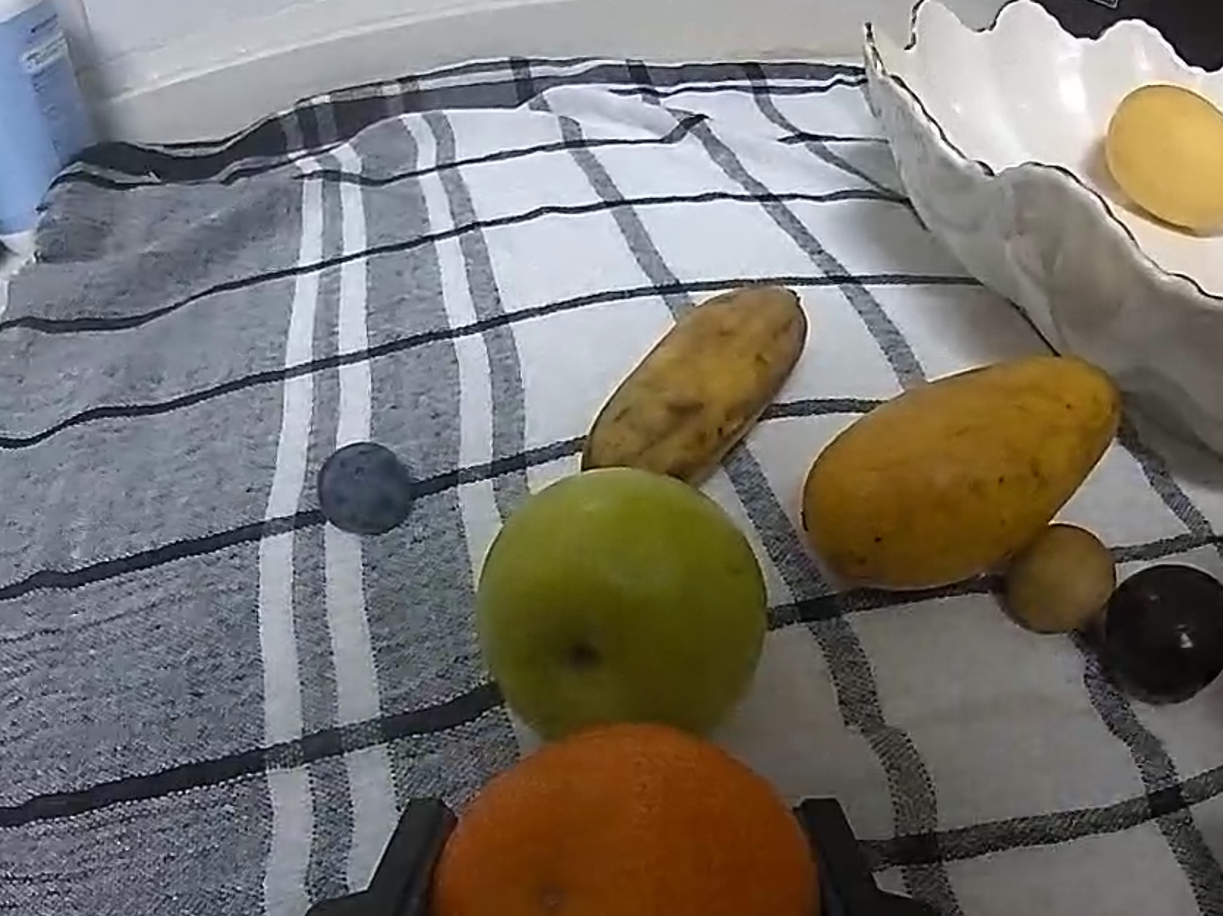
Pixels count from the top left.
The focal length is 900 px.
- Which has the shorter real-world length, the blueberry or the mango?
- The blueberry.
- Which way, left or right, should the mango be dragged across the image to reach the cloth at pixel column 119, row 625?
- Left.
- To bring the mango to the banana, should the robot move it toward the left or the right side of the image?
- Left.
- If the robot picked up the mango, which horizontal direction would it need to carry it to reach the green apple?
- Left.
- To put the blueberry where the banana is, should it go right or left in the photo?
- Right.
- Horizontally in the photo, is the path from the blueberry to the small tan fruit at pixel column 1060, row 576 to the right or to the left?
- Right.
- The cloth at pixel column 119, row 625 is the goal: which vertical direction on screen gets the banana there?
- Down.
